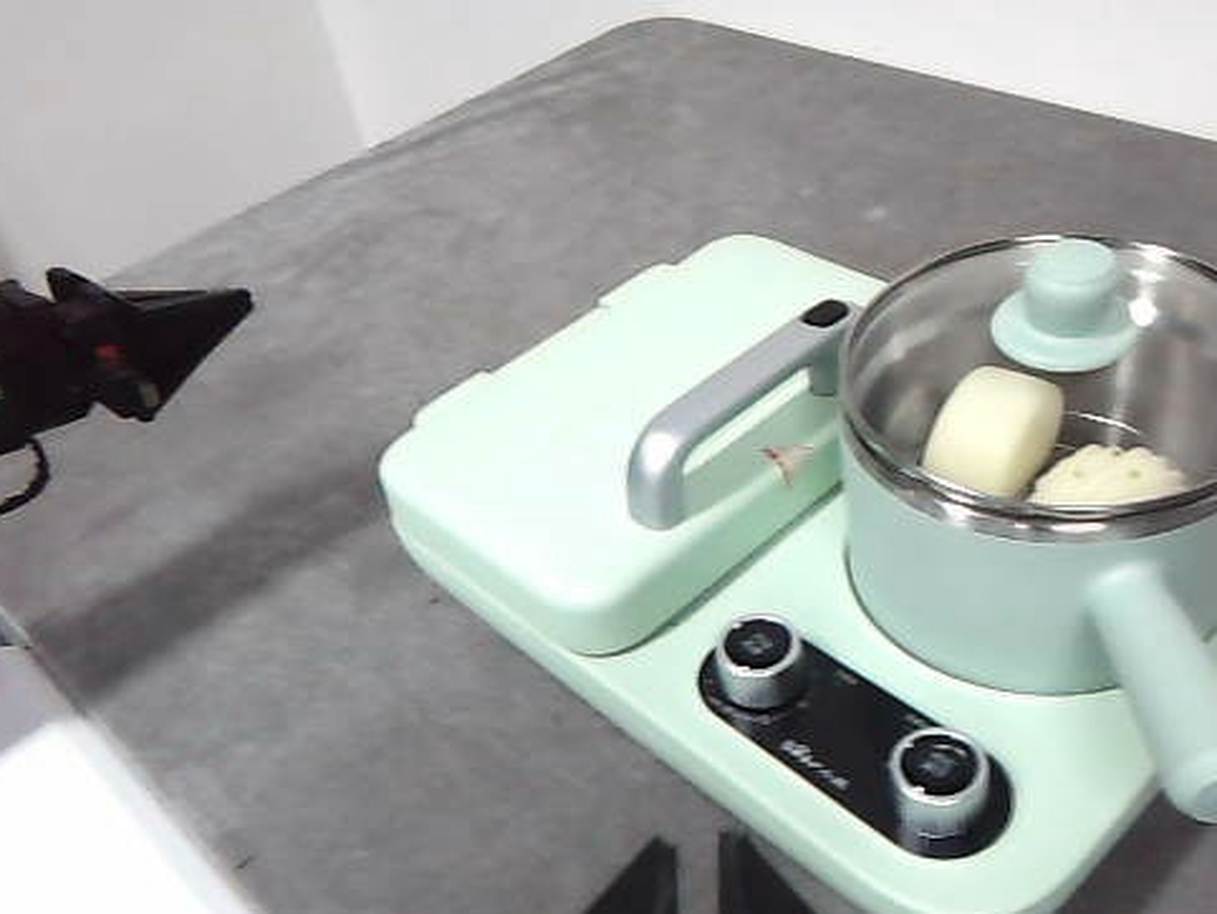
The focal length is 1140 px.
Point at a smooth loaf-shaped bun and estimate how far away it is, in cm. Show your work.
Pixel: (993, 435)
Opposite edges: (942, 408), (1048, 451)
Size in the image = sqrt((1048 - 942)^2 + (451 - 408)^2) = 114 px
Physical size ≈ 4.2 cm
Distance = focal length * physical size / size in the image = 1140 * 4.2 / 114 = 42.0 cm
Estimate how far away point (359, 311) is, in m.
0.782
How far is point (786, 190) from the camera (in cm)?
82.7
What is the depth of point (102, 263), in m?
1.496
